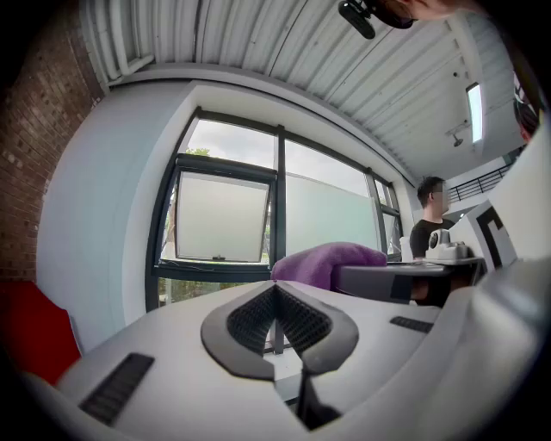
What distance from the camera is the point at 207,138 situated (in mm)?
1064

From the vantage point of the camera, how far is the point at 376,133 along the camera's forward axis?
154.7cm

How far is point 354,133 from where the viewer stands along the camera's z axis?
4.698 feet

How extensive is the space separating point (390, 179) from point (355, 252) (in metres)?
3.333

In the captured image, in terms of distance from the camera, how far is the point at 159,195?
712 mm

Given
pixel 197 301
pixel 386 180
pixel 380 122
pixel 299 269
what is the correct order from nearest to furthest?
pixel 197 301 → pixel 299 269 → pixel 380 122 → pixel 386 180

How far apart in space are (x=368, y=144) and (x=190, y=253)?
8.766ft

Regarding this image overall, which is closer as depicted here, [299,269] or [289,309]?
[289,309]

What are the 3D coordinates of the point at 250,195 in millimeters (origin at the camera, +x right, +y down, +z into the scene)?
(-228, -214, 1163)

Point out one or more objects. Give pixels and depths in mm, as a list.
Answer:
- purple cloth [329, 262]: 115 mm

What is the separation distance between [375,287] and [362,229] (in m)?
1.829

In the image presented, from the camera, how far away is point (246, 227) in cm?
117.4

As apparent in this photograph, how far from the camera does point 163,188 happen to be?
28.78 inches

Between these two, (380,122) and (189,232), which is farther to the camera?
(380,122)

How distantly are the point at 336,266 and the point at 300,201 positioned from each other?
1.172 m

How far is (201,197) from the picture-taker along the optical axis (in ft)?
3.337

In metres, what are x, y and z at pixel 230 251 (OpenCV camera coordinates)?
(-0.410, 0.307, 1.136)

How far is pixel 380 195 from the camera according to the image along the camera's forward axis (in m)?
1.986
